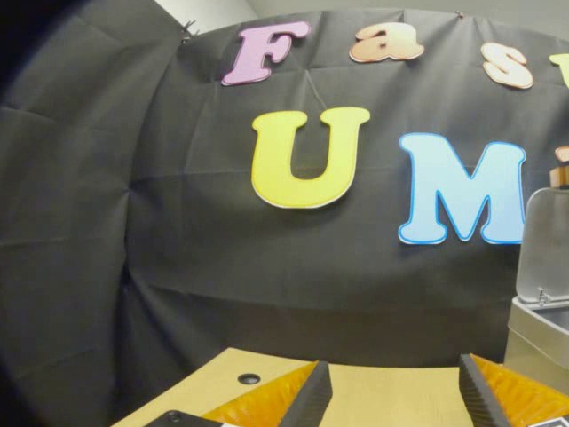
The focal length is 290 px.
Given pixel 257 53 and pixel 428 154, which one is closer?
pixel 428 154

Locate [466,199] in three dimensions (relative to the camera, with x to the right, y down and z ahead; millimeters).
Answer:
(447, -50, 602)

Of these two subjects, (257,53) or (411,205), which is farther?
(257,53)

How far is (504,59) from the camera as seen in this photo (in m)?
0.61

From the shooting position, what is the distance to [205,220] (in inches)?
33.40

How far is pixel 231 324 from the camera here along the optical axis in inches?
31.54

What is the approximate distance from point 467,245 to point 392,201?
22.8 centimetres

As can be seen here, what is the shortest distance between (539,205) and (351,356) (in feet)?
2.06

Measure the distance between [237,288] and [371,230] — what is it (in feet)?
1.40

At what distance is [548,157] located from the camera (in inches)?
21.12

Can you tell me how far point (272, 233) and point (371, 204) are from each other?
0.28 m

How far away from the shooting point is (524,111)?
57.6 cm

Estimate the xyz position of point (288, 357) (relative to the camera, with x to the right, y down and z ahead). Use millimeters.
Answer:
(-20, 464, 733)

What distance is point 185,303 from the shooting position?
0.86 meters

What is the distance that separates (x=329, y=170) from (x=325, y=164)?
3.2 centimetres

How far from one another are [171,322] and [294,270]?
0.54m

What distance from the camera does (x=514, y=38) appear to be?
1.973 feet

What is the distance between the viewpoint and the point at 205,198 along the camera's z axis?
0.86 m

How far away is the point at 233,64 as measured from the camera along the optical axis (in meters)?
0.92

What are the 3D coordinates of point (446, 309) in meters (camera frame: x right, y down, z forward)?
(0.393, 0.275, 0.583)
